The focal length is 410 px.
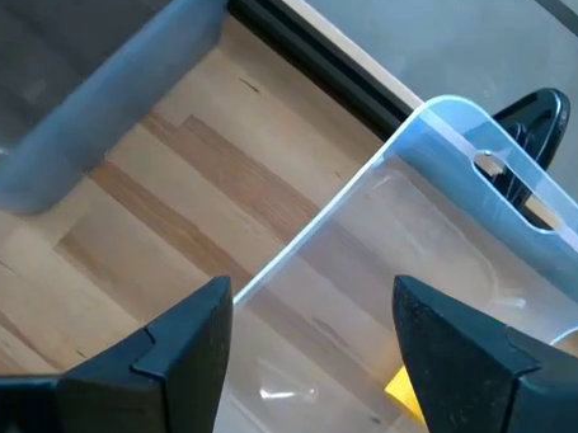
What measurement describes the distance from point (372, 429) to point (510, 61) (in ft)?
5.080

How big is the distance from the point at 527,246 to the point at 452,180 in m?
0.061

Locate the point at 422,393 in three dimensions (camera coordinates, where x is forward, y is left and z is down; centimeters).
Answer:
(8.9, -2.9, 3.8)

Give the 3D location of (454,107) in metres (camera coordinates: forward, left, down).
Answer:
(0.205, -0.081, -0.054)

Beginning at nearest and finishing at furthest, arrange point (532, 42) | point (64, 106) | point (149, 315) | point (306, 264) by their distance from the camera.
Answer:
1. point (64, 106)
2. point (149, 315)
3. point (306, 264)
4. point (532, 42)

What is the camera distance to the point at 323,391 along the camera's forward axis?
0.797ft

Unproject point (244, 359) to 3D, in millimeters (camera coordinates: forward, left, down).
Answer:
(238, 26, 84)

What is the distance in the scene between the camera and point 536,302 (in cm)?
27.8

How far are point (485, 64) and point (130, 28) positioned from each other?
145.0 centimetres

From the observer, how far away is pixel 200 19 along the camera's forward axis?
219mm

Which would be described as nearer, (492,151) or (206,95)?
(492,151)

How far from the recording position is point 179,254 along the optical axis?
24.3 cm

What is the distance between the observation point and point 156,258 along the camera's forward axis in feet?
0.788

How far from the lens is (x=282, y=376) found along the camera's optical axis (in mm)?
240

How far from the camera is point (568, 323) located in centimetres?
27.8

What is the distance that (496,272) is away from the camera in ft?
0.906

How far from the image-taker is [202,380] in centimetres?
7.6

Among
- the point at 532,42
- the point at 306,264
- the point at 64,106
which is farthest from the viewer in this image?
the point at 532,42

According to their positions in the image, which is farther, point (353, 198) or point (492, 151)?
point (353, 198)

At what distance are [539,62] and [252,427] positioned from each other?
65.71 inches

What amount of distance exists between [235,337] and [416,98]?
0.195 metres

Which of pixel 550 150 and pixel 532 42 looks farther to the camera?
pixel 532 42
